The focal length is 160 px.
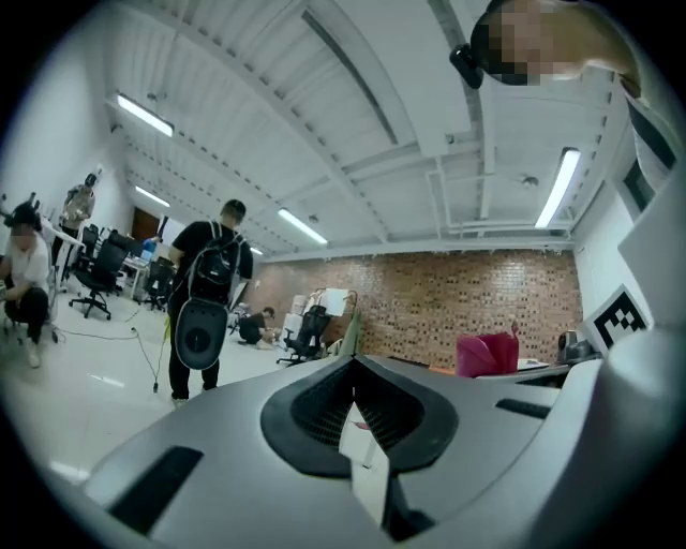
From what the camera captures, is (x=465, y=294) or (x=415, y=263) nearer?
(x=465, y=294)

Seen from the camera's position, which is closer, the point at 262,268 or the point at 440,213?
the point at 440,213

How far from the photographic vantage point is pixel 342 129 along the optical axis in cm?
147.6

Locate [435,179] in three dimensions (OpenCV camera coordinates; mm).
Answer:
(1125, -1231, 1787)

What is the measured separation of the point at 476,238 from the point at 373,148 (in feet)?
7.142

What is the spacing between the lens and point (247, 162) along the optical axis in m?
2.076

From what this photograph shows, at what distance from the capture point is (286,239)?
4.752 metres

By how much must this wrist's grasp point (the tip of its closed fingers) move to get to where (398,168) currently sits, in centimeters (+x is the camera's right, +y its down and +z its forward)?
(63.2, -142.8, 174.1)

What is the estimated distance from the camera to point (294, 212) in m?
3.280

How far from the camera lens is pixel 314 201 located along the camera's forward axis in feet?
9.230

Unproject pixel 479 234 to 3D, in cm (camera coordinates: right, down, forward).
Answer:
(219.2, -67.0, 225.2)

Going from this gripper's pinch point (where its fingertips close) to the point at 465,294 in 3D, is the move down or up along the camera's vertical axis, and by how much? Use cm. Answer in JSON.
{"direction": "down", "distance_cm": 25.9}

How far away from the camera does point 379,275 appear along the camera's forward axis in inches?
123.47

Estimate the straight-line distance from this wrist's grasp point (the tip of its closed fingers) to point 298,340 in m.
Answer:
2.574

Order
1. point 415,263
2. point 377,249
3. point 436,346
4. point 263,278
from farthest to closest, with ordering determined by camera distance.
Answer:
point 263,278, point 377,249, point 415,263, point 436,346

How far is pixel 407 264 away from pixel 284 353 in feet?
10.111

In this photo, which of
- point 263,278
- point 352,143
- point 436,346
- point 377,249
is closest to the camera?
point 352,143

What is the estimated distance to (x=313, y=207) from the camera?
3002mm

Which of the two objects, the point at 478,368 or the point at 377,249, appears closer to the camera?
the point at 478,368

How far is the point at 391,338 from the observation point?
2571mm

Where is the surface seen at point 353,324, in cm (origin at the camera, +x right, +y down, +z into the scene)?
(6.7, 82.0, 256.6)

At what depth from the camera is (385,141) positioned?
1516 mm

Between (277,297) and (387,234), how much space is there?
3.739m

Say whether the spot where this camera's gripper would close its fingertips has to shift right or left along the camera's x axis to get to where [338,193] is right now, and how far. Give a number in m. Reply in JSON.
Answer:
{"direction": "left", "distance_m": 0.189}

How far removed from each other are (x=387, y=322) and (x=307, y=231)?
90.19 inches

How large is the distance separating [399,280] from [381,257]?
648mm

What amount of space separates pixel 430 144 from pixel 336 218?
2.289 m
